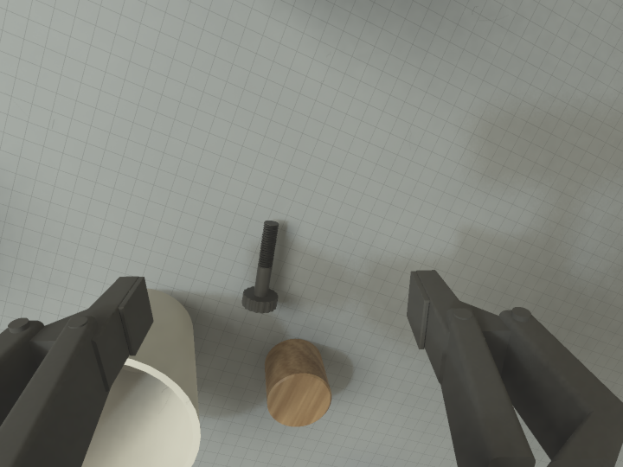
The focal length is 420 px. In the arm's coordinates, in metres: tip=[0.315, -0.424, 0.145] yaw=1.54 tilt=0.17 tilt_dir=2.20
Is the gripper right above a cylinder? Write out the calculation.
Cylinder: pixel (296, 383)
Spot straight below the gripper: (266, 215)
Error right in the picture: about 0.011 m
Error up in the picture: about -0.082 m
Picture right, in the arm's axes = (cos(yaw), sin(yaw)) = (cos(1.54), sin(1.54)) = (0.031, 1.000)
Picture up, in the arm's axes = (-sin(yaw), cos(yaw)) = (-1.000, 0.031)
Move = error right * picture right + error up * picture up = 0.011 * (0.031, 1.000) + (-0.082) * (-1.000, 0.031) = (0.082, 0.008) m
Target = tip + move = (0.315, -0.424) + (0.082, 0.008) = (0.397, -0.416) m
Distance to move = sqrt(0.082^2 + 0.008^2) = 0.082 m
Lined up (within 0.02 m)? 0.082 >= 0.02, so no
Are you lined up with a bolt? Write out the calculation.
Bolt: pixel (261, 292)
Spot straight below the gripper: (266, 215)
Error right in the picture: about -0.005 m
Error up in the picture: about -0.038 m
Picture right, in the arm's axes = (cos(yaw), sin(yaw)) = (cos(1.54), sin(1.54)) = (0.031, 1.000)
Picture up, in the arm's axes = (-sin(yaw), cos(yaw)) = (-1.000, 0.031)
Move = error right * picture right + error up * picture up = -0.005 * (0.031, 1.000) + (-0.038) * (-1.000, 0.031) = (0.038, -0.006) m
Target = tip + move = (0.315, -0.424) + (0.038, -0.006) = (0.353, -0.430) m
Distance to move = sqrt(0.038^2 + (-0.006)^2) = 0.038 m
Lined up (within 0.02 m)? 0.038 >= 0.02, so no
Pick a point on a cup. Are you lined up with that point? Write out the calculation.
Cup: pixel (147, 404)
Spot straight below the gripper: (266, 215)
Error right in the picture: about -0.068 m
Error up in the picture: about -0.091 m
Picture right, in the arm's axes = (cos(yaw), sin(yaw)) = (cos(1.54), sin(1.54)) = (0.031, 1.000)
Picture up, in the arm's axes = (-sin(yaw), cos(yaw)) = (-1.000, 0.031)
Move = error right * picture right + error up * picture up = -0.068 * (0.031, 1.000) + (-0.091) * (-1.000, 0.031) = (0.089, -0.071) m
Target = tip + move = (0.315, -0.424) + (0.089, -0.071) = (0.404, -0.495) m
Distance to move = sqrt(0.089^2 + (-0.071)^2) = 0.114 m
Lined up (within 0.02 m)? 0.114 >= 0.02, so no
